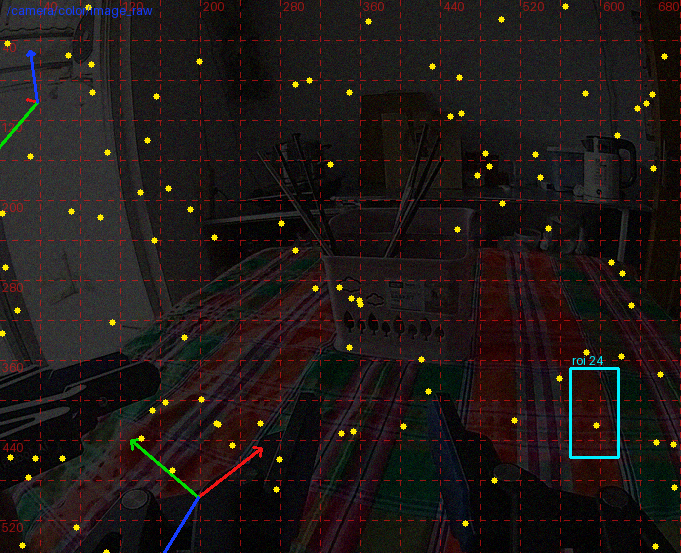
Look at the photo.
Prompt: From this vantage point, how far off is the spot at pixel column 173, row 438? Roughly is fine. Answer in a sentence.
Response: I'd estimate 29 centimetres.

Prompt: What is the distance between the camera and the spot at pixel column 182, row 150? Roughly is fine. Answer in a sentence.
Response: It's 145 centimetres away.

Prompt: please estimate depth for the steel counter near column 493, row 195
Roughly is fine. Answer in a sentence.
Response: I'd say 122 centimetres.

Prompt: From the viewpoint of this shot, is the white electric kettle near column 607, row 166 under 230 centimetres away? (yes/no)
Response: Yes.

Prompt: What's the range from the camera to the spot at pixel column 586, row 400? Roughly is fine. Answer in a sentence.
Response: The camera is 26 centimetres from the spot at pixel column 586, row 400.

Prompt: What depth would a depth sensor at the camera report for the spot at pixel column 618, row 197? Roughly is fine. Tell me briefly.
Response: Roughly 100 centimetres.

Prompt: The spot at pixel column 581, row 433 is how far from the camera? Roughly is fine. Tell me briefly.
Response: Depth: 23 centimetres.

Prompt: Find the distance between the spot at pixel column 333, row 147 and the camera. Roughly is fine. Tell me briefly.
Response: 177 centimetres or so.

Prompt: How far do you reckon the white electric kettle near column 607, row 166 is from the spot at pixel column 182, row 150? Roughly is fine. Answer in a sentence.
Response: I get 166 centimetres.

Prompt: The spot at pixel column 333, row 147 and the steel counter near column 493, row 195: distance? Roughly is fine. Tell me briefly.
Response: Best guess: 87 centimetres.

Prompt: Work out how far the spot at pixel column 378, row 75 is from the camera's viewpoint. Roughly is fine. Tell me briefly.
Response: About 158 centimetres.

